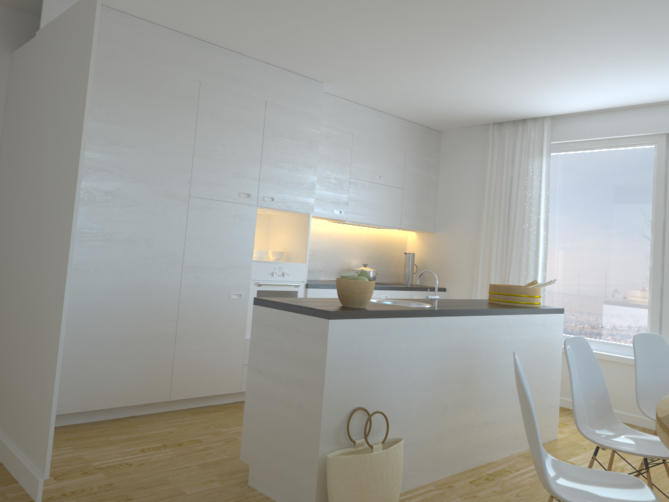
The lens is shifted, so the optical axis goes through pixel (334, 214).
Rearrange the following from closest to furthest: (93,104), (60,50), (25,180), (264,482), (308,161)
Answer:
1. (264,482)
2. (60,50)
3. (25,180)
4. (93,104)
5. (308,161)

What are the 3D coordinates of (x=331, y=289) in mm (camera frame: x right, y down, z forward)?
(-26, 670, 5144)

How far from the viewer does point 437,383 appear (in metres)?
3.23

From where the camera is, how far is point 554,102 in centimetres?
510

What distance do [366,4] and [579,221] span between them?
3.18 m

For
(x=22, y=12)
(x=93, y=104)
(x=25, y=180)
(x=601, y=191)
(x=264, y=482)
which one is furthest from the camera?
(x=601, y=191)

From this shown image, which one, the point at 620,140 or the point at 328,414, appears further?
the point at 620,140

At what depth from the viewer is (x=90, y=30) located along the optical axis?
279cm

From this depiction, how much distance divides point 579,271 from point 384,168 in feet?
6.89

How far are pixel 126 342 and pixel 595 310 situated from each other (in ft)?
13.1

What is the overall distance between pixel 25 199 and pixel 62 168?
568 mm

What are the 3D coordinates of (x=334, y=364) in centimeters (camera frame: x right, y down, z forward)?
(0, 70, 269)

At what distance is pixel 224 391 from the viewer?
4.38m

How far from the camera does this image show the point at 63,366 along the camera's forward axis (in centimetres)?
358

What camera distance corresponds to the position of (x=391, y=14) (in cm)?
354

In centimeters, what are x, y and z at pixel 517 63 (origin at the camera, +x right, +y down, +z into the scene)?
(133, -110, 421)

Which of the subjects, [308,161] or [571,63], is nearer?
[571,63]

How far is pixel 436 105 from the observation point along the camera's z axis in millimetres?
5504

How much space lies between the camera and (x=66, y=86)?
2952mm

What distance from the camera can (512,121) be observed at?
589 cm

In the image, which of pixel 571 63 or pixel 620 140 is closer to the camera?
pixel 571 63

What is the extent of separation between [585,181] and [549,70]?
1.54 meters

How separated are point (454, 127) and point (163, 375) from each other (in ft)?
13.1
